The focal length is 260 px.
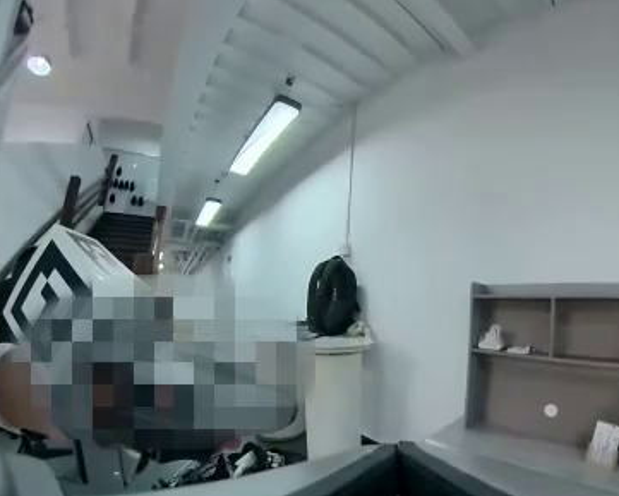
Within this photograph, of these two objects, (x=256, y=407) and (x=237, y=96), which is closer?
(x=256, y=407)

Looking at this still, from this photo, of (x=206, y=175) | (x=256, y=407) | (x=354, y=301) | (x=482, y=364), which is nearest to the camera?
(x=256, y=407)

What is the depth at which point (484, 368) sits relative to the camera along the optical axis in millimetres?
821

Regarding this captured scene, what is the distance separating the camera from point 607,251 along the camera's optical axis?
521mm

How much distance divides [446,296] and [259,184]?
3.24 meters

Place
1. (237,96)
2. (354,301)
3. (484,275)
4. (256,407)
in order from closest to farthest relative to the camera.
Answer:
(256,407)
(484,275)
(354,301)
(237,96)

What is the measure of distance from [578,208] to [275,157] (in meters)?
2.99

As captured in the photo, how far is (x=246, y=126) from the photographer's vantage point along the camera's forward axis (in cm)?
265.3

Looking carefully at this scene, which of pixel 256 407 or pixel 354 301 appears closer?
pixel 256 407

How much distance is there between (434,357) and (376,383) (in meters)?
0.47

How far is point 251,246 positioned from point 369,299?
8.597ft

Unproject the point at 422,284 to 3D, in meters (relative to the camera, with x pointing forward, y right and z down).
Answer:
(1.221, 0.565, 0.169)

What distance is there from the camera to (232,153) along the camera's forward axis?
10.231 feet

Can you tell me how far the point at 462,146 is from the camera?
3.840 feet

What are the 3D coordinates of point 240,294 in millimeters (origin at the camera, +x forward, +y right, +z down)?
(4027, -1046, 664)

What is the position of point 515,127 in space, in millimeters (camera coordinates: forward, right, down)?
(931, 862, -614)

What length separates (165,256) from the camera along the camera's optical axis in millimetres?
5409

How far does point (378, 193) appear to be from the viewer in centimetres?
167.0

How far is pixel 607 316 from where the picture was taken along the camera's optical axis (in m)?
0.47

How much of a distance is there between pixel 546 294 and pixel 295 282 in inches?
81.04

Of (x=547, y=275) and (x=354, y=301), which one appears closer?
(x=547, y=275)

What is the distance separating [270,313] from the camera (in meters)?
2.92

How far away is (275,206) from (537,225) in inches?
110.64
